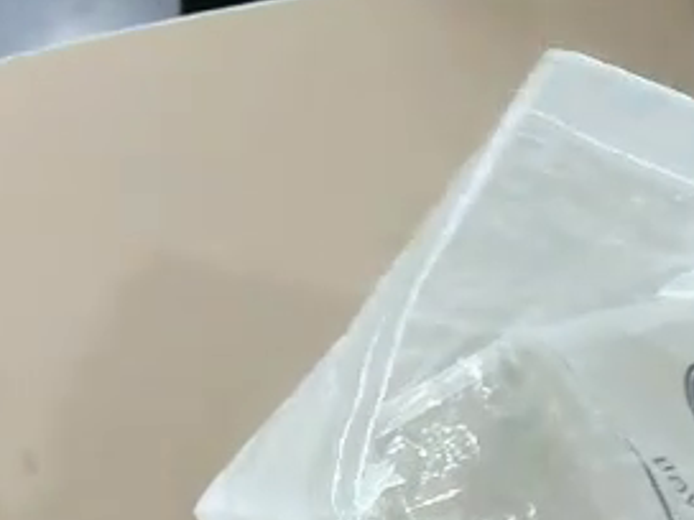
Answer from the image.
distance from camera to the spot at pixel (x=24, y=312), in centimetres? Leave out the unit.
40.7
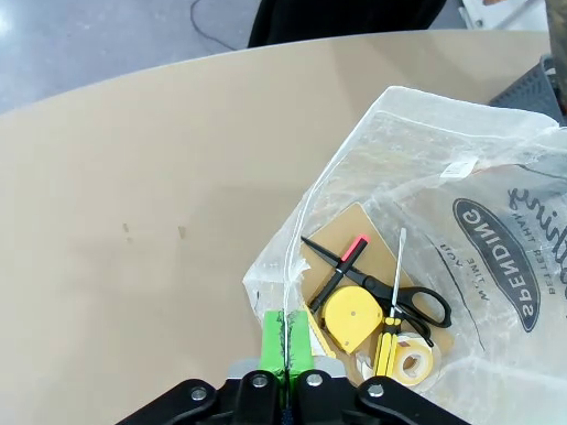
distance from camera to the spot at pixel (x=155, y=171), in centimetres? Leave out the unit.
41.4
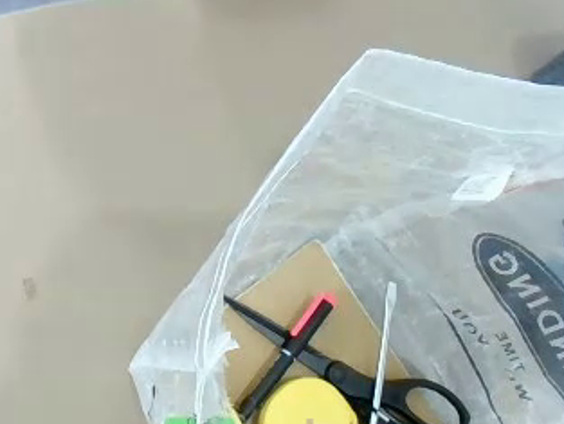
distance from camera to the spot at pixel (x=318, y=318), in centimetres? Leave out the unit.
41.0
